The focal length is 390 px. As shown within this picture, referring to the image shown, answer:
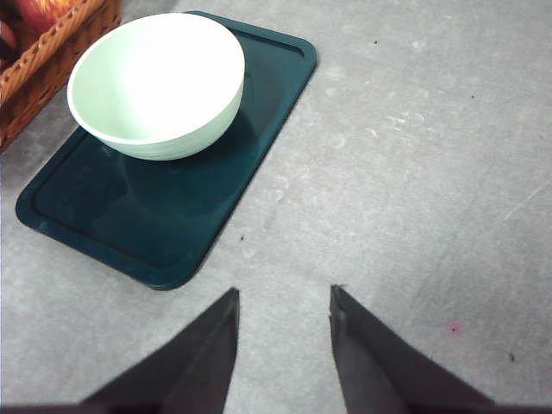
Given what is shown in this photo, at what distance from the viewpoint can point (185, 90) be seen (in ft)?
1.139

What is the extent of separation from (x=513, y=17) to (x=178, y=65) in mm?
332

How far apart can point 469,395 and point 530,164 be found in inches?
11.82

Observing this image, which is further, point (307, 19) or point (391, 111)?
point (307, 19)

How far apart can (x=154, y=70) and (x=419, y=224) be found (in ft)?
0.835

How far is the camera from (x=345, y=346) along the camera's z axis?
0.100 metres

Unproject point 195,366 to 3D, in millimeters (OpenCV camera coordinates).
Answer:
(-18, 33, 79)

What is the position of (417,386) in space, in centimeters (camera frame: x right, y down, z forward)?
(2.4, 3.3, 7.1)

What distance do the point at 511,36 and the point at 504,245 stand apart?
224 mm

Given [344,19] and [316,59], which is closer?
[316,59]

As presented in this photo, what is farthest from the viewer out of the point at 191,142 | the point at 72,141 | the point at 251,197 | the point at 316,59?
the point at 316,59

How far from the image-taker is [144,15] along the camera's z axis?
425 millimetres

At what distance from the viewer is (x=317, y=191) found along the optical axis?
0.310 m

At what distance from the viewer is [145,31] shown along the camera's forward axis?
324 millimetres

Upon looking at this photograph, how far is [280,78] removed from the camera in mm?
364

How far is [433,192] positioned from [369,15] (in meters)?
0.214

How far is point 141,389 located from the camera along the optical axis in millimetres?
71

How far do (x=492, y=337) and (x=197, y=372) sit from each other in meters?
0.236

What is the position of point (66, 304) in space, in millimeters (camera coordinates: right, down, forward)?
(-153, 70, 278)

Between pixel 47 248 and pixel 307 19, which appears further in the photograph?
pixel 307 19

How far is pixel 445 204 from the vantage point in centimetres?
29.9

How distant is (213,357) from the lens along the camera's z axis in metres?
0.090

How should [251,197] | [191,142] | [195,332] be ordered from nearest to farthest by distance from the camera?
[195,332]
[191,142]
[251,197]
